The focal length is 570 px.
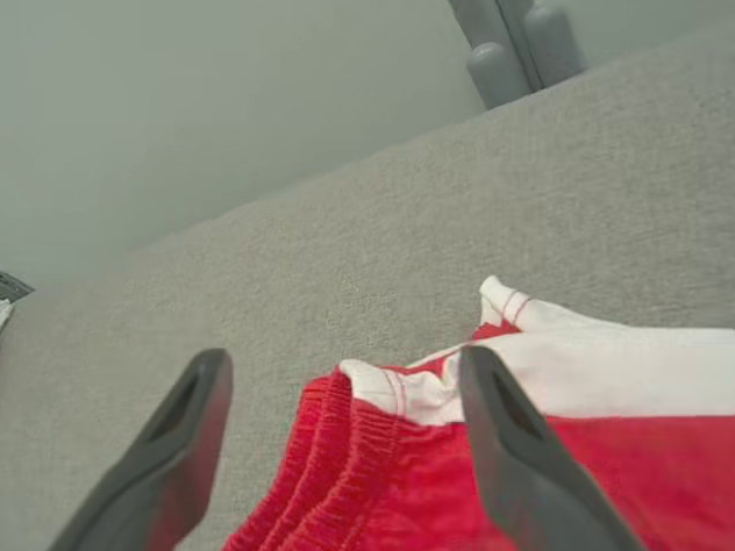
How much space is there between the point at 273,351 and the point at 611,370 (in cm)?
16.3

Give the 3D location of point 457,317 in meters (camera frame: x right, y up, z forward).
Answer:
(0.036, -0.018, 0.236)

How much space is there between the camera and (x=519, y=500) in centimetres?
8.1

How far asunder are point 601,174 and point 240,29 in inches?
18.05

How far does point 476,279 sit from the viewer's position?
0.243 metres

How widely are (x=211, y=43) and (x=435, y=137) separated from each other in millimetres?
374

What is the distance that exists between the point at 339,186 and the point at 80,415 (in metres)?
0.214

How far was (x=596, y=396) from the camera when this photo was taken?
0.528 ft

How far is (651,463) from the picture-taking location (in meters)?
0.146

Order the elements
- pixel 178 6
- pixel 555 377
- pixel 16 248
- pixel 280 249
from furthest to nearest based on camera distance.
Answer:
pixel 16 248, pixel 178 6, pixel 280 249, pixel 555 377

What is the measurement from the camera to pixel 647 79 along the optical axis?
10.64 inches

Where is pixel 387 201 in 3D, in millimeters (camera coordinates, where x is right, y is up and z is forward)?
(11, 39, 313)

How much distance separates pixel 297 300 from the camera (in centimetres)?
29.5

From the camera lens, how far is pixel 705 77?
0.830 ft

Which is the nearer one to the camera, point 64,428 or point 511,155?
point 511,155

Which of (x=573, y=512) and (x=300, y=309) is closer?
(x=573, y=512)

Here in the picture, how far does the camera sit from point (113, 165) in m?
0.762

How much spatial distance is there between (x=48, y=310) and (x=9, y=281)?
68.1cm

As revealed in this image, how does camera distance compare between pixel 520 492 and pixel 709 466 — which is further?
pixel 709 466

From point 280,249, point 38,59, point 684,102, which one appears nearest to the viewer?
point 684,102

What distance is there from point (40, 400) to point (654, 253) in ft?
1.253

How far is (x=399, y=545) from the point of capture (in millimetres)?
156

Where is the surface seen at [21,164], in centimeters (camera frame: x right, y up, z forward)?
(-48.6, 15.7, 77.8)
